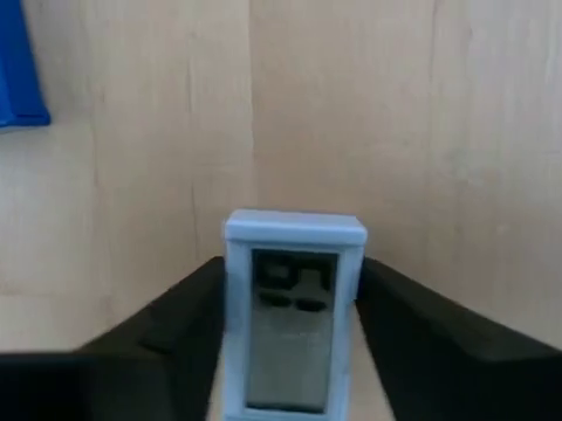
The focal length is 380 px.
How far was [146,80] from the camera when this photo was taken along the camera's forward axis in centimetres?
10.1

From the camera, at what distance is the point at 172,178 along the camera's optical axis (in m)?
0.105

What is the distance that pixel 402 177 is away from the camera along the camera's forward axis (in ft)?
0.335

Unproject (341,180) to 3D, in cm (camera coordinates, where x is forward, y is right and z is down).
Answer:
(10.3, 1.6, -0.8)

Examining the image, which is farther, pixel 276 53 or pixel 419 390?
pixel 276 53

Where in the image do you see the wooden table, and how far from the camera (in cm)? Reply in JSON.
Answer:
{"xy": [473, 140], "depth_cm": 9.9}

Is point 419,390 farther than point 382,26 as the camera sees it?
No

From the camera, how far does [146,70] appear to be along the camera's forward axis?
100 millimetres

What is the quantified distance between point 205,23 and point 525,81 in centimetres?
8.1

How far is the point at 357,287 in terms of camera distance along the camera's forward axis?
3.82 inches

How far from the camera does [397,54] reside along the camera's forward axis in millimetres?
96

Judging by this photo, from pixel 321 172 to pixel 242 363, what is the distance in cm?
5.4

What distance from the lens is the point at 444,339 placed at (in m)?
0.066

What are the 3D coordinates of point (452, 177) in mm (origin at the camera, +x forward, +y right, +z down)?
(101, 45, -9)

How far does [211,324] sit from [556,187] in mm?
93

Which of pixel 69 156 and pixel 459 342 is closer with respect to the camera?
pixel 459 342

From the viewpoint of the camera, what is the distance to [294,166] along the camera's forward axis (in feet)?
0.338
